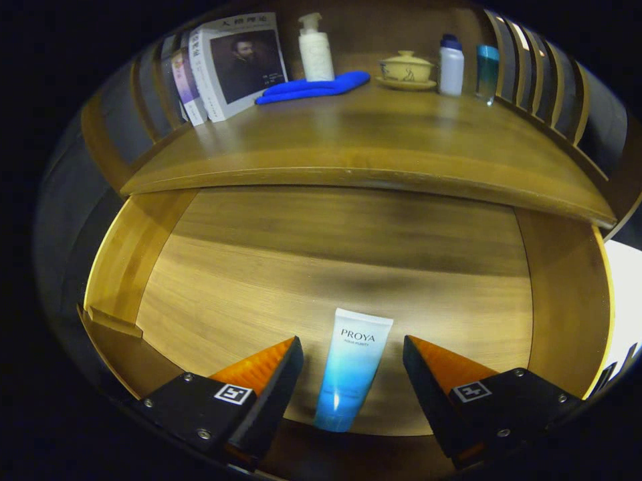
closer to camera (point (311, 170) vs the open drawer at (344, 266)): Point (311, 170)
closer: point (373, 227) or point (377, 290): Point (377, 290)
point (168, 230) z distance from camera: 29.0 centimetres
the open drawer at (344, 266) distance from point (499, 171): 16.5 centimetres
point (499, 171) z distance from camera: 9.3 centimetres
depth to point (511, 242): 18.0 centimetres
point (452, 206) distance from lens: 22.7 centimetres
